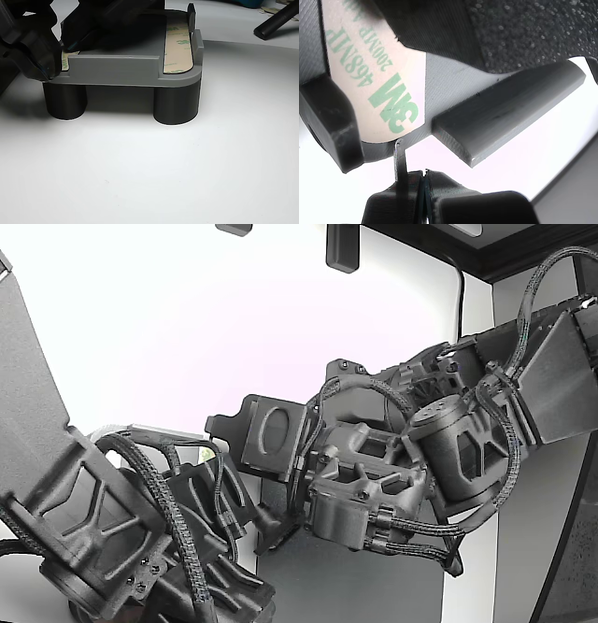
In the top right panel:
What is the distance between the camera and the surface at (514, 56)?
Roughly 2.4 in.

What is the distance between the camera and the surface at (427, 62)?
Roughly 3.8 in.

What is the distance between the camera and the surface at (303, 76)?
Roughly 2.7 in.

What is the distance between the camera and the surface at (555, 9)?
Roughly 1.9 in.

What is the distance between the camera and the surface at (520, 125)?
Roughly 5.0 in.

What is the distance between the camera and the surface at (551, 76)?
Roughly 5.8 in.

